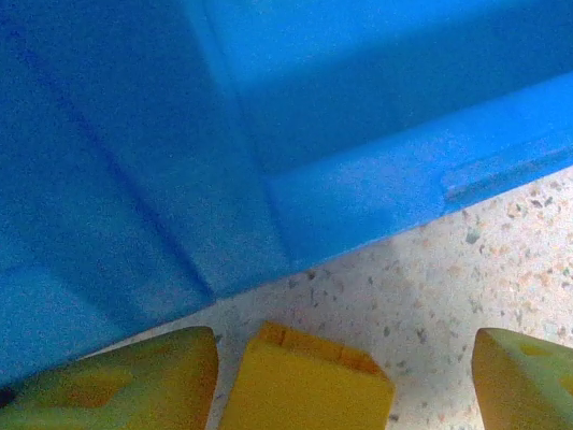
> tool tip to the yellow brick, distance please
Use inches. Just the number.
0.5
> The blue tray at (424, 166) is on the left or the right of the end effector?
right
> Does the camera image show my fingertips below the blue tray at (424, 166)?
yes
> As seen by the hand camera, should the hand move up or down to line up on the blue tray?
up
